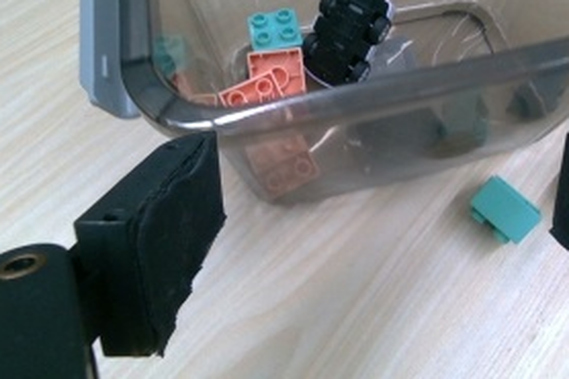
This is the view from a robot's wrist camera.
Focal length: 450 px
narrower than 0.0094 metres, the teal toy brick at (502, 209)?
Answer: no
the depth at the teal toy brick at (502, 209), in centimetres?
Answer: That's 23 centimetres.
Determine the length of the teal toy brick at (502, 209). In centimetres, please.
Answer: It measures roughly 3 centimetres.
